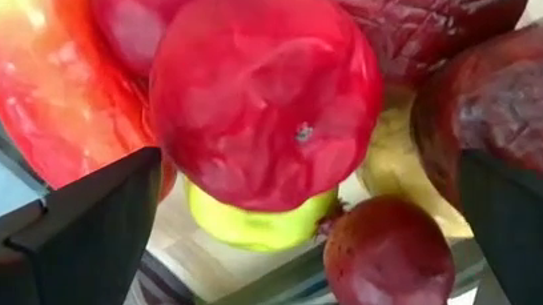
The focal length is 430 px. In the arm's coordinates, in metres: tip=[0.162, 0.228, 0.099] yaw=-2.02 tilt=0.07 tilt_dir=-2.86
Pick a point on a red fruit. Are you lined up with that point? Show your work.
Red fruit: pixel (264, 89)
Where the gripper would land: (313, 164)
Offset right in the image ≈ -0.012 m
Offset up in the image ≈ 0.023 m
Image right, in the arm's axes = (cos(yaw), sin(yaw)) = (cos(-2.02), sin(-2.02)) = (-0.434, -0.901)
Image up, in the arm's axes = (-sin(yaw), cos(yaw)) = (0.901, -0.434)
Move = offset right × image right + offset up × image up = -0.012 × (-0.434, -0.901) + 0.023 × (0.901, -0.434) = (0.026, 0.001) m
New position = tip + move = (0.162, 0.228) + (0.026, 0.001) = (0.188, 0.229) m
Distance to move = √(0.026² + 0.001²) = 0.026 m
Lined up (within 0.02 m)? 0.026 ≥ 0.02, so no
